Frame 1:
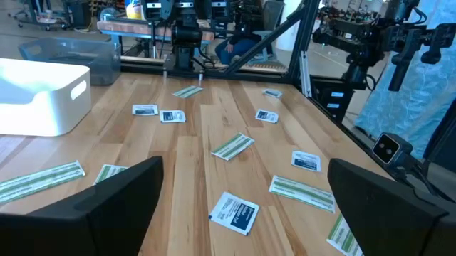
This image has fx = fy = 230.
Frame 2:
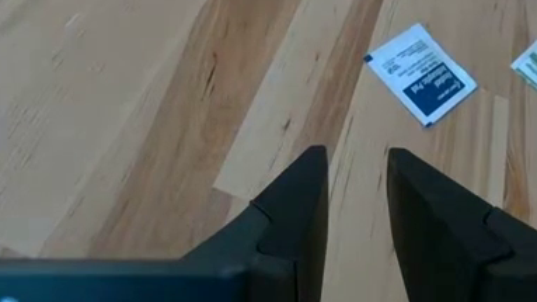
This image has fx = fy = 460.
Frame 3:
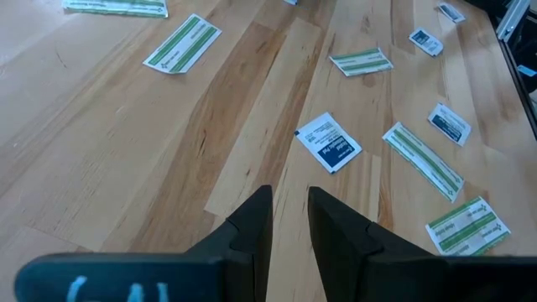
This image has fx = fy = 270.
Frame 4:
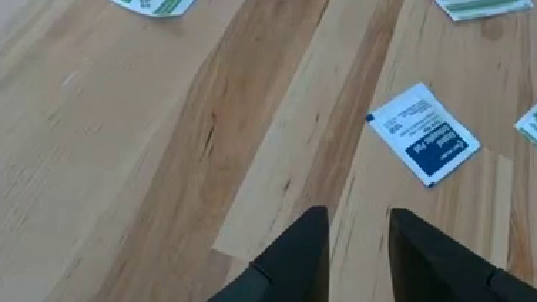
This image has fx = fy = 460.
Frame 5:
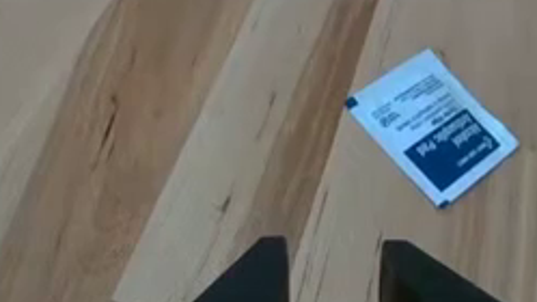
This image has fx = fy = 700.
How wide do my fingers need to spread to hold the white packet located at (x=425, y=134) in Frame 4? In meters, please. 0.051
